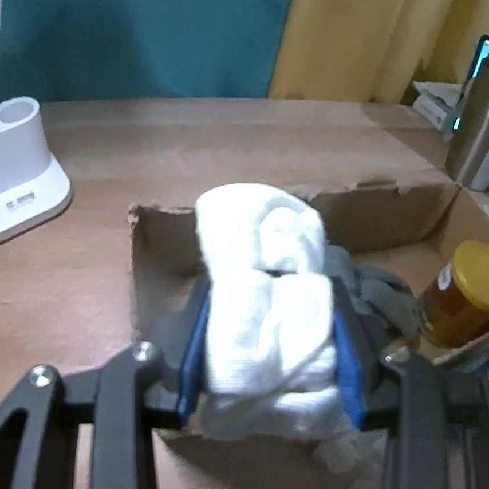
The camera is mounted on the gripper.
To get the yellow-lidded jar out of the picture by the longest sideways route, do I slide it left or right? left
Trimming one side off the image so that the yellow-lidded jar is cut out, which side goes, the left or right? right
